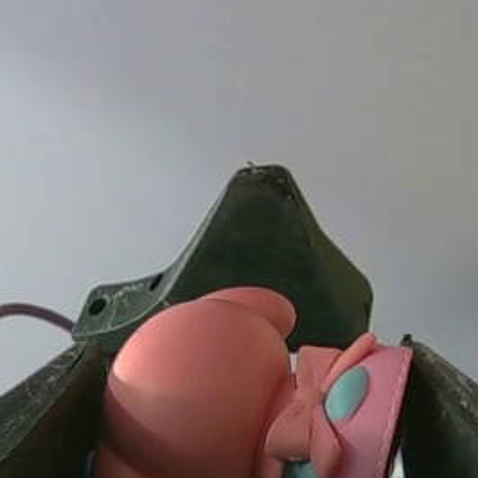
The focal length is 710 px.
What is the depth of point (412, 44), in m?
0.703
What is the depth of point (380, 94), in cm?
71.2
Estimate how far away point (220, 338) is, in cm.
12.5
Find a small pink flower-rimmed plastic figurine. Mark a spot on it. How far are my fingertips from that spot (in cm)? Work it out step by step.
Where the fingertips would meet: pixel (252, 356), depth ≈ 14.9 cm
Small pink flower-rimmed plastic figurine: pixel (214, 426), depth ≈ 11.8 cm
Ahead = object depth - fingertip depth = 11.8 - 14.9 = -3.1 cm
Right of the fingertips ≈ -0.6 cm
Down from the fingertips ≈ 0.8 cm
Total distance = √(ahead² + right² + down²) = √((-3.1)² + (-0.6)² + 0.8²) = 3.3 cm
